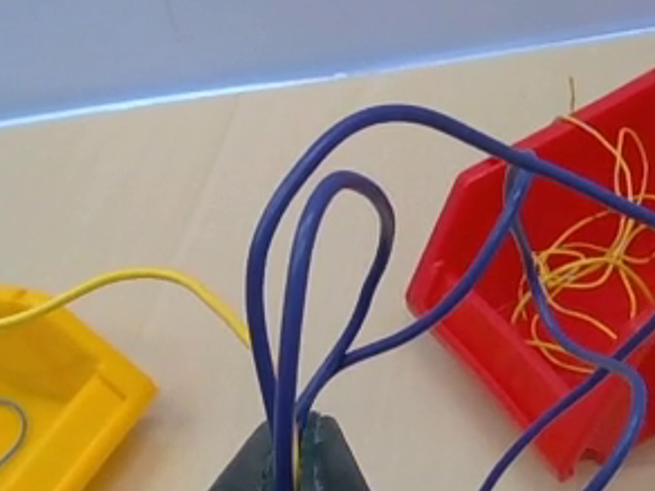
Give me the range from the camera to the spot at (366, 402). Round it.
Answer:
40 centimetres.
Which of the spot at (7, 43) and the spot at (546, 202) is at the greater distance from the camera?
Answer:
The spot at (7, 43).
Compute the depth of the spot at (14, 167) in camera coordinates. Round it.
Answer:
67 centimetres.
